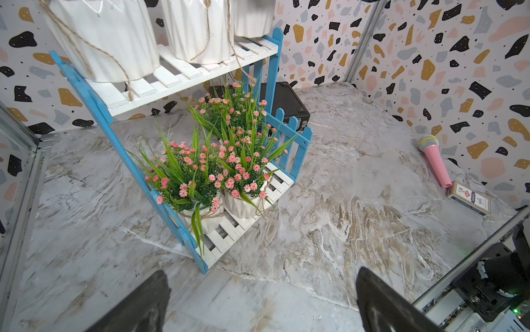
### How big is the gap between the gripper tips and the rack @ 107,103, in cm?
roughly 21.2cm

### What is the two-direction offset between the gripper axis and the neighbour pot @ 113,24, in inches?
left: 5.5in / up: 4.9in

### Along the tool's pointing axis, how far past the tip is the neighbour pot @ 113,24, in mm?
roughly 151mm

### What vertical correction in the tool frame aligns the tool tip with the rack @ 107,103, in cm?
up: 6.2cm

